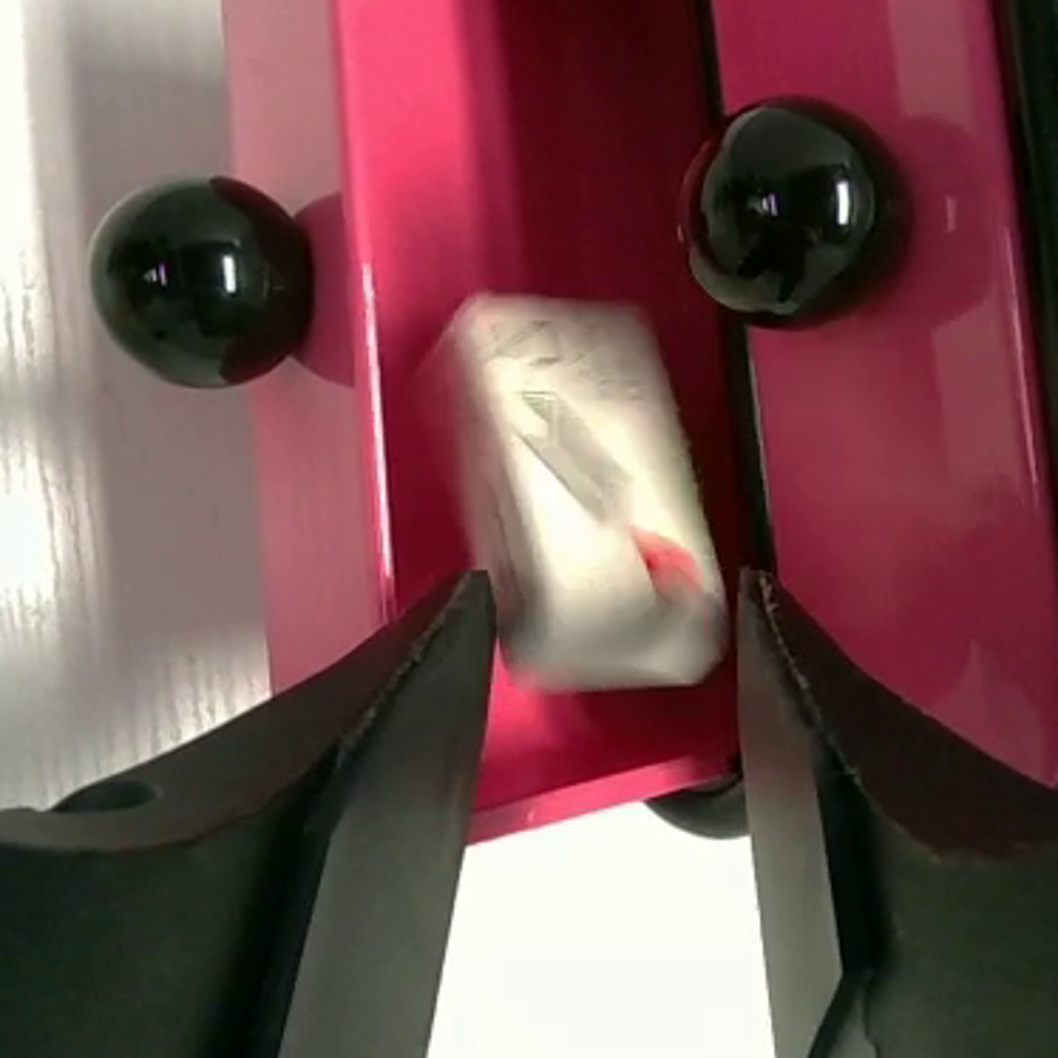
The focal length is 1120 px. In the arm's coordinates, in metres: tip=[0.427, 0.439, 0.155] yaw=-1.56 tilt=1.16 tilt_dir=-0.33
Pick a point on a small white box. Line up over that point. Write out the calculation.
Small white box: at (585, 526)
Spot straight below the gripper: (600, 597)
Offset right in the picture ≈ -0.002 m
Offset up in the picture ≈ 0.010 m
Picture right, in the arm's axes = (cos(yaw), sin(yaw)) = (cos(-1.56), sin(-1.56)) = (0.011, -1.000)
Picture up, in the arm's axes = (-sin(yaw), cos(yaw)) = (1.000, 0.011)
Move = offset right * picture right + offset up * picture up = -0.002 * (0.011, -1.000) + 0.010 * (1.000, 0.011) = (0.010, 0.002) m
Goal = tip + move = (0.427, 0.439) + (0.010, 0.002) = (0.437, 0.441) m
Length of the move = sqrt(0.010^2 + 0.002^2) = 0.010 m
Lined up before moving (within 0.02 m)? 0.010 < 0.02, so yes
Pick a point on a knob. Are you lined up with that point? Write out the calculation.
Knob: at (199, 265)
Spot straight below the gripper: (600, 597)
Offset right in the picture ≈ -0.049 m
Offset up in the picture ≈ 0.045 m
Picture right, in the arm's axes = (cos(yaw), sin(yaw)) = (cos(-1.56), sin(-1.56)) = (0.011, -1.000)
Picture up, in the arm's axes = (-sin(yaw), cos(yaw)) = (1.000, 0.011)
Move = offset right * picture right + offset up * picture up = -0.049 * (0.011, -1.000) + 0.045 * (1.000, 0.011) = (0.044, 0.049) m
Goal = tip + move = (0.427, 0.439) + (0.044, 0.049) = (0.471, 0.488) m
Length of the move = sqrt(0.044^2 + 0.049^2) = 0.066 m
Lined up (within 0.02 m)? 0.066 >= 0.02, so no
